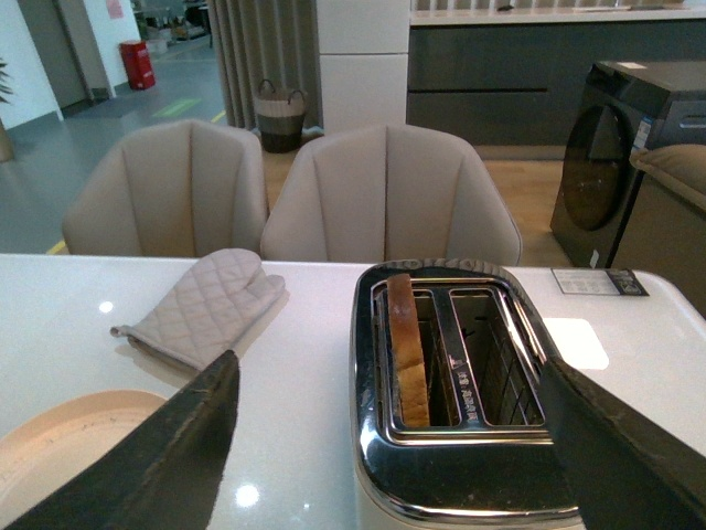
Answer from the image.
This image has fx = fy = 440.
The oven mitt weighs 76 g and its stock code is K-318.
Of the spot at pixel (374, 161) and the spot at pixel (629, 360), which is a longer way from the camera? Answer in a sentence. For the spot at pixel (374, 161) versus the spot at pixel (629, 360), the deeper object is the spot at pixel (374, 161).
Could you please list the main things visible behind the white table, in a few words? Two chairs, basket, curtain, cabinets, black appliance, red bin
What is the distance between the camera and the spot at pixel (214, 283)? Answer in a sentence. The camera's distance to the spot at pixel (214, 283) comes out to 67.7 cm.
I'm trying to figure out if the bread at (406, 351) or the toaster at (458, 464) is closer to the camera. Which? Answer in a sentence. In this photo, of the bread at (406, 351) and the toaster at (458, 464), the one closer to the camera is the toaster.
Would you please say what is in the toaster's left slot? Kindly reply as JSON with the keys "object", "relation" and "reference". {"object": "slice of bread", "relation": "in", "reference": "left slot of the toaster"}
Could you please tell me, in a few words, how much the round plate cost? Can't tell from the photo
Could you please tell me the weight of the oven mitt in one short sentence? The oven mitt weighs 76 g.
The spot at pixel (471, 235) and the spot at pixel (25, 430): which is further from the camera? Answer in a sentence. Between the spot at pixel (471, 235) and the spot at pixel (25, 430), the object deeper in the scene is the spot at pixel (471, 235).
